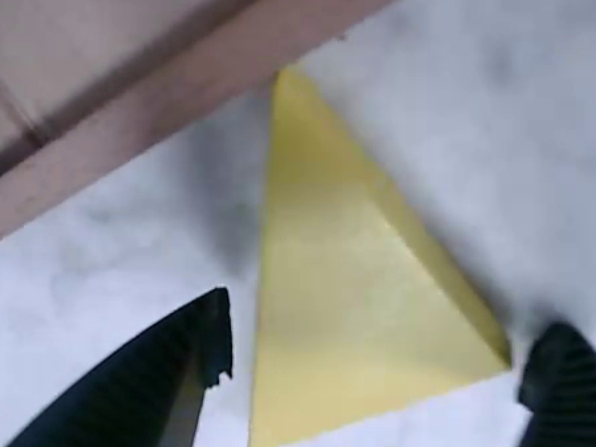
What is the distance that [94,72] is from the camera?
0.117 meters

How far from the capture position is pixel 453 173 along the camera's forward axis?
0.113 meters

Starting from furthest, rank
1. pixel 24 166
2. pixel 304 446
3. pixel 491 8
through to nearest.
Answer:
pixel 304 446 > pixel 24 166 > pixel 491 8

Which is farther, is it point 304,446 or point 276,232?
point 304,446

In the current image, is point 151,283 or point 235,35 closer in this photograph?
point 235,35

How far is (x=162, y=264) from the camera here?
14.1cm

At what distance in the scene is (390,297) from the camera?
12.1cm

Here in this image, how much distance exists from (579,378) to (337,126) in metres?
0.062

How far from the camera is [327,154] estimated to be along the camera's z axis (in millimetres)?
110

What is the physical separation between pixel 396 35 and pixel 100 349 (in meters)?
0.114

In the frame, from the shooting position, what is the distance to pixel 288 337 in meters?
0.134

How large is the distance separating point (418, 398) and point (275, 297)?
0.127 ft

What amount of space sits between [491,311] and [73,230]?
97 millimetres

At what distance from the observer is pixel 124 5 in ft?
0.356

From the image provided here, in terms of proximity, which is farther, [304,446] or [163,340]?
[304,446]

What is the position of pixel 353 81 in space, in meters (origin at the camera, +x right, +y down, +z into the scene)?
(0.010, -0.025, 0.109)

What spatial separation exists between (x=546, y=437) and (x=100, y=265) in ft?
0.342

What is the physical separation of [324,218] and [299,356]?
0.037 meters

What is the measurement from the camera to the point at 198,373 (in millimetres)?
113

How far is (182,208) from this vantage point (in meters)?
0.132

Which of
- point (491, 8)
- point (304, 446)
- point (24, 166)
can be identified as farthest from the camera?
point (304, 446)

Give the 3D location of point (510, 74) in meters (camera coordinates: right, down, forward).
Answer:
(0.035, -0.024, 0.102)

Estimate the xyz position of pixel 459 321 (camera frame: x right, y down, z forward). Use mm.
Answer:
(32, 19, 119)
